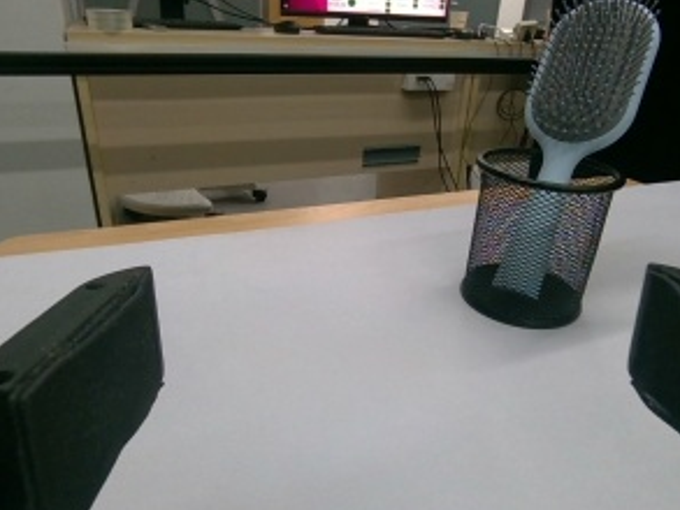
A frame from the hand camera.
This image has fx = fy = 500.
What distance separates the cup seen at (537, 239) from the hairbrush seen at (586, 86)? -> 11.1 centimeters
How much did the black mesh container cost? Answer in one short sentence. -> I can't tell its price from the photo.
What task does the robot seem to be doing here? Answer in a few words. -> Handling a hairbrush in a mesh holder
What depth would a depth sensor at the camera report for the hairbrush seen at (586, 86)? -> 32.3 centimeters
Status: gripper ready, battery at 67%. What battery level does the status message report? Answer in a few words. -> 67%
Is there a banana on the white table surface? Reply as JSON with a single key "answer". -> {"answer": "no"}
Is the point at (298, 492) set back farther from the camera than the cup seen at (537, 239)? True or false? -> false
